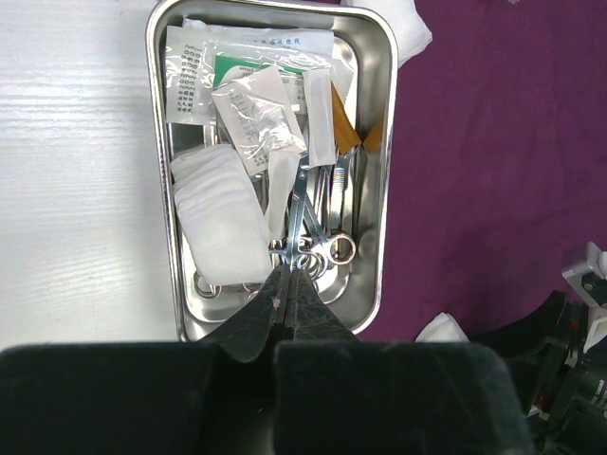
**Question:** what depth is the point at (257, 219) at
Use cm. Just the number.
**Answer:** 25.9

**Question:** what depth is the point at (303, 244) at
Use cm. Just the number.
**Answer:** 30.7

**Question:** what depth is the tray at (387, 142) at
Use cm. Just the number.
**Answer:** 26.6

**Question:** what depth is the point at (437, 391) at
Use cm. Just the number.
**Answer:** 3.1

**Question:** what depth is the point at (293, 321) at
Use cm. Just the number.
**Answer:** 8.9

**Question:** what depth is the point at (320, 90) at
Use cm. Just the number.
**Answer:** 26.6

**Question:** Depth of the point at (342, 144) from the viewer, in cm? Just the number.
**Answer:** 28.9

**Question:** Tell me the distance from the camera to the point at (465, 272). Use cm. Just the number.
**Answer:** 39.0

